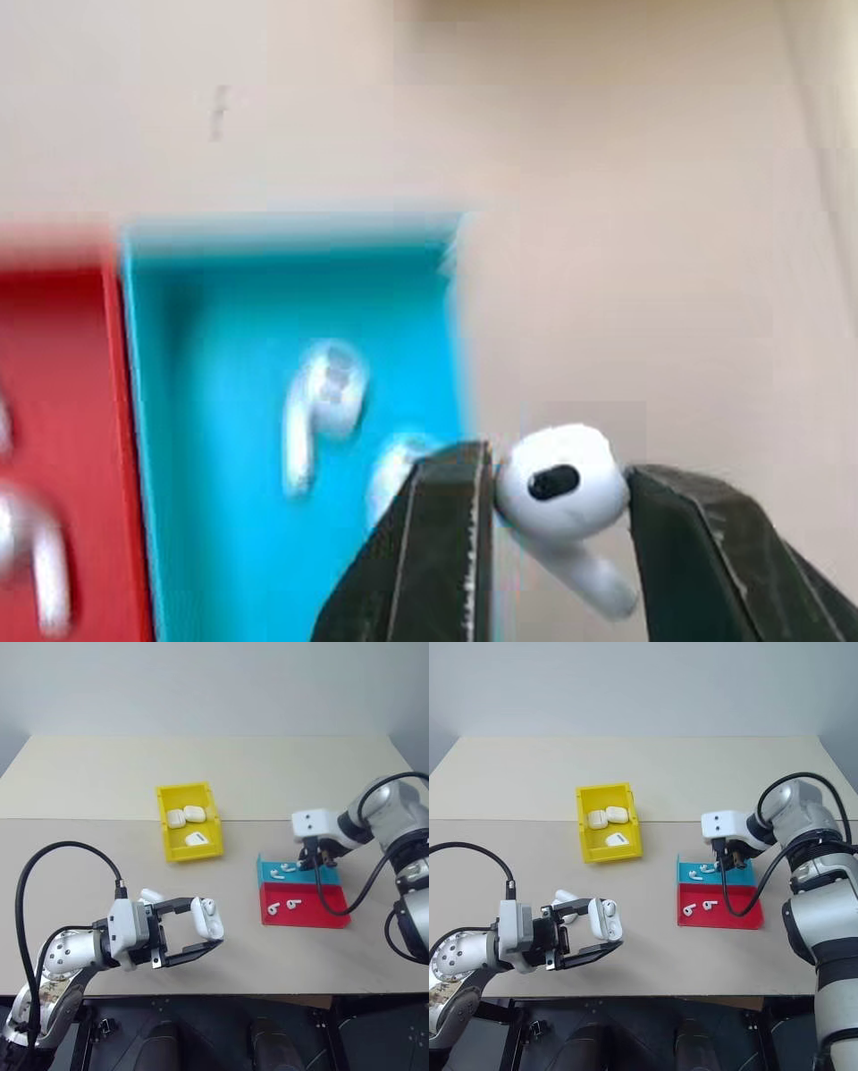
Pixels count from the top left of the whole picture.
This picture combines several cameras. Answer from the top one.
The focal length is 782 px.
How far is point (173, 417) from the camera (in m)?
0.17
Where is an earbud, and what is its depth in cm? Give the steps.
Position in the image: (560, 494)
Edges: (555, 428), (569, 587)
Apparent size = sqrt((569 - 555)^2 + (587 - 428)^2) = 160 px
Actual size: about 2.2 cm
Depth = focal length * actual size / apparent size = 782 * 2.2 / 160 = 10.8 cm
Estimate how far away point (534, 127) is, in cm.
20.0
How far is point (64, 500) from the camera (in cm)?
16.4
